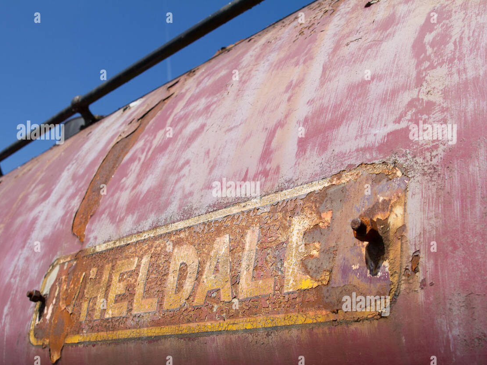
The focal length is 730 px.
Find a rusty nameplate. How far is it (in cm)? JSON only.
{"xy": [236, 266], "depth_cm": 116.9}
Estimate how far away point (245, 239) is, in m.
1.178
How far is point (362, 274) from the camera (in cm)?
101.4
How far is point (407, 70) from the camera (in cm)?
115.1
